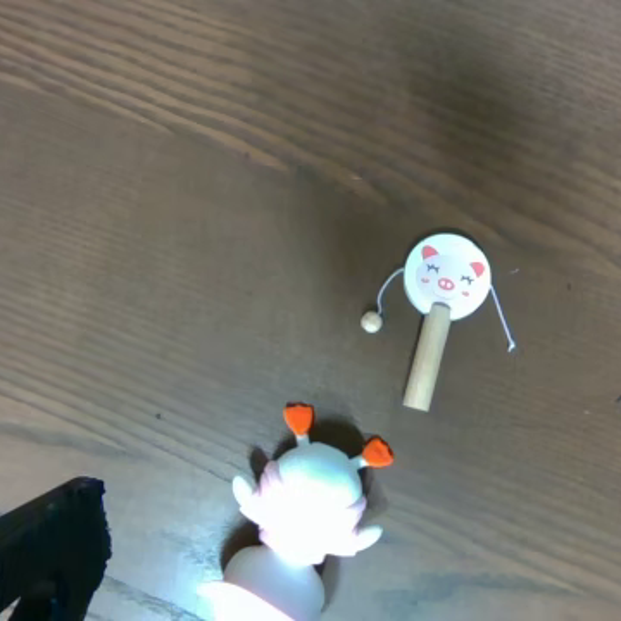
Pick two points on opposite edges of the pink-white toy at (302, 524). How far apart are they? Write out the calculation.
Real size ≈ 6.8 cm
Endpoints: (240, 506), (369, 544)
Size in the image = √((369 - 240)² + (544 - 506)²) = 134 px
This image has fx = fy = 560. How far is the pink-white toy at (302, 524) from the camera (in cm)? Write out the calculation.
Depth = focal length · real size / size in the image = 560 · 6.8 / 134 = 28.4 cm
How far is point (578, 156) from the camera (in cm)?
34.7
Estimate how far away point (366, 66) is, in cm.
34.6
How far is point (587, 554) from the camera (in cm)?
31.7
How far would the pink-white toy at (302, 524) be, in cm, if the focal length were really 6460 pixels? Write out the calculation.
Depth = focal length · real size / size in the image = 6460 · 6.8 / 134 = 327.8 cm
